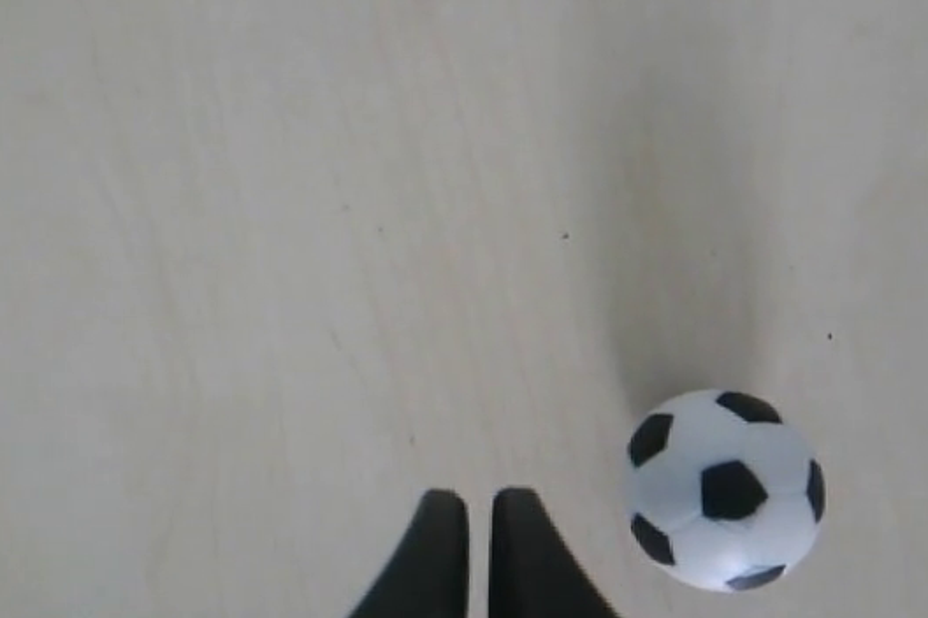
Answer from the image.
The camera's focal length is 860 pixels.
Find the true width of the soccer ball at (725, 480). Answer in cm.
Roughly 3.1 centimetres

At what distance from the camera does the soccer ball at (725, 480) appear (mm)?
Roughly 139 millimetres

